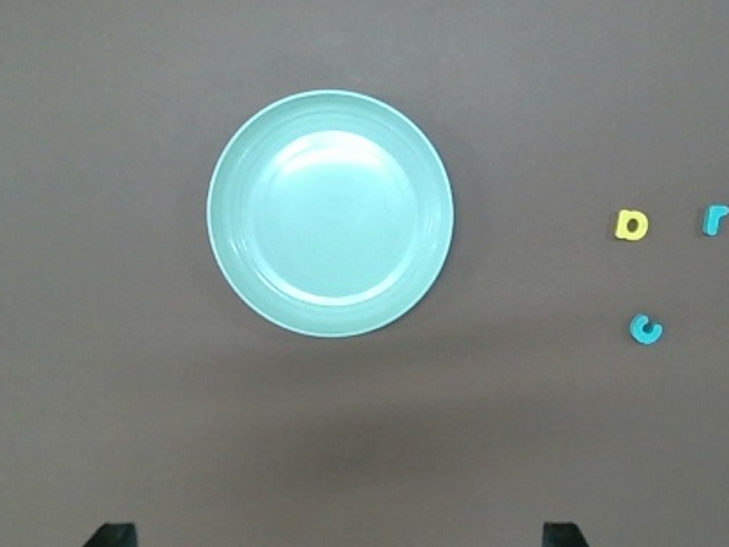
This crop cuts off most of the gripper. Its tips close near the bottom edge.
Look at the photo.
required lateral move for the green plate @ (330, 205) ... left
gripper-frame up/down to the green plate ... up: 88 mm
